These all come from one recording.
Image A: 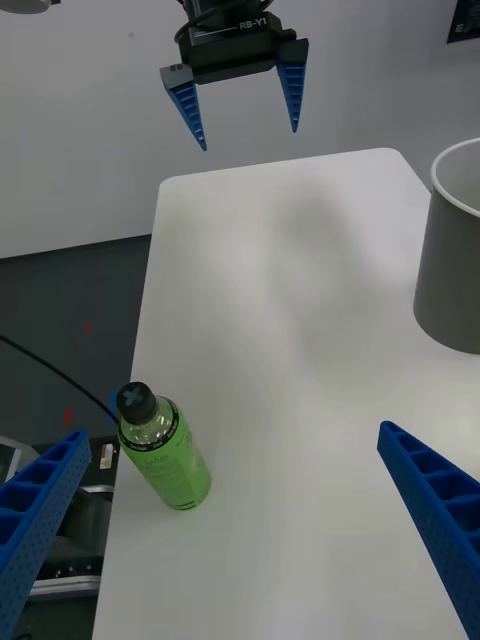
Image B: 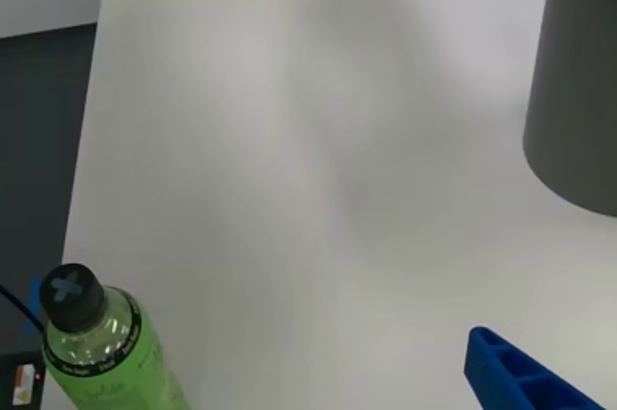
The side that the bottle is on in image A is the left.
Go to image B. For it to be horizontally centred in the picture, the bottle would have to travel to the right.
